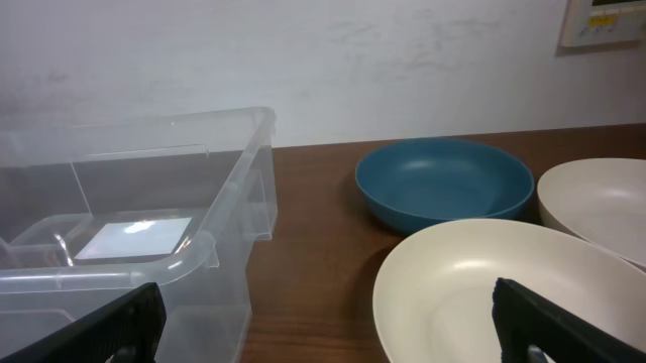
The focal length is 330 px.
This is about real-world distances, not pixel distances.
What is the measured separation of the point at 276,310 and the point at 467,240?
0.622 feet

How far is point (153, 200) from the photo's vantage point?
0.461m

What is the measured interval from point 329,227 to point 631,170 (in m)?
0.368

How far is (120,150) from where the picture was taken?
1.393 ft

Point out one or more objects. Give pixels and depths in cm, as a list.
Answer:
- blue bowl (443, 187): 45.4 cm
- container (141, 218): 45.6 cm

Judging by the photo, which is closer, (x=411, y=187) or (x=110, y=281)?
(x=110, y=281)

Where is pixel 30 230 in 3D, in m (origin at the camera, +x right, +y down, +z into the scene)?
(-0.406, 0.071, 0.455)

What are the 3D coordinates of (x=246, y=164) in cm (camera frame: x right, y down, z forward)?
(-6.0, -1.3, 26.9)

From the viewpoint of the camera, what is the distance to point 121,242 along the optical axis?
0.412 metres

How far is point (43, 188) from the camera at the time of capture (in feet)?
1.506

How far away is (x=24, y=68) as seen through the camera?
0.598 meters

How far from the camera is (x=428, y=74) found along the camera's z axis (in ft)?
1.849

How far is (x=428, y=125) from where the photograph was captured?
607 mm

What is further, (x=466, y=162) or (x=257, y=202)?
(x=466, y=162)

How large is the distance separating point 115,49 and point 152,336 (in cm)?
63.9

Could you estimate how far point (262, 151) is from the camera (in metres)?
0.355

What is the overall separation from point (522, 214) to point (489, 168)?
7.9 centimetres

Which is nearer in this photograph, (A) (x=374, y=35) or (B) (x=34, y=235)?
(B) (x=34, y=235)
